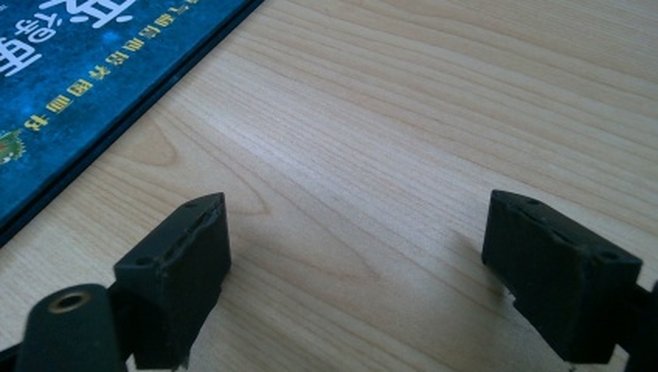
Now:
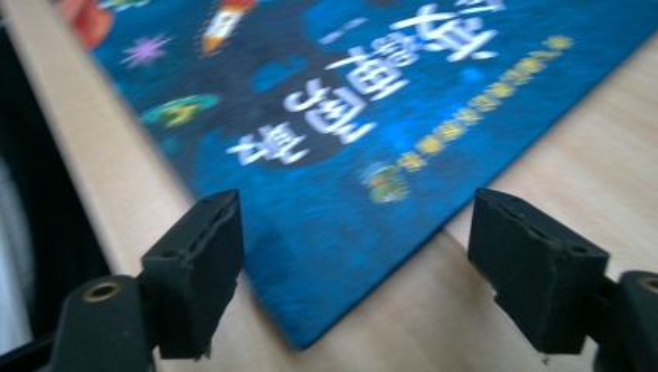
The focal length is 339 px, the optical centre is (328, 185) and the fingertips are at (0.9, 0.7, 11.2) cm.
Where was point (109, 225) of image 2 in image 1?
out of view
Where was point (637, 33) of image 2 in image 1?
out of view
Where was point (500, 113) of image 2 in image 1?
[132, 63]
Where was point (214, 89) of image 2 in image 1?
out of view
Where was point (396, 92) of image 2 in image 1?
[32, 64]
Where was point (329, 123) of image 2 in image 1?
out of view
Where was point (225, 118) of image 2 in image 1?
out of view
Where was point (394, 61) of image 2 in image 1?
[38, 36]
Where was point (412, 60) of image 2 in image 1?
[55, 33]
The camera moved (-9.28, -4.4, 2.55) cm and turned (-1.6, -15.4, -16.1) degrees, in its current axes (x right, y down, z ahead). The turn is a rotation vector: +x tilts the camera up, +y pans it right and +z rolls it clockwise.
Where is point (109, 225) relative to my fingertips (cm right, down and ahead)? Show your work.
Match in image 1: out of view, so can't triangulate
Estimated depth ≈ 12.5 cm
Right of the camera = (x - centre x) × depth / focal length = (109 - 328) × 12.5 / 339 = -8.1 cm
Down from the camera = (y - centre y) × depth / focal length = (225 - 185) × 12.5 / 339 = 1.5 cm
From the fingertips = (right, down, depth) - fingertips = (-8.1, 1.5, 12.5) - (0.9, 0.7, 11.2) = (-9.0, 0.8, 1.3) cm
Between the fingers? no
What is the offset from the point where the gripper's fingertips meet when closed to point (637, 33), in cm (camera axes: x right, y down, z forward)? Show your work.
Match in image 1: out of view, so can't triangulate
Estimated depth ≈ 14.5 cm
Right of the camera = (x - centre x) × depth / focal length = (637 - 328) × 14.5 / 339 = 13.2 cm
Down from the camera = (y - centre y) × depth / focal length = (33 - 185) × 14.5 / 339 = -6.5 cm
From the fingertips = (right, down, depth) - fingertips = (13.2, -6.5, 14.5) - (0.9, 0.7, 11.2) = (12.3, -7.2, 3.3) cm
Between the fingers? no
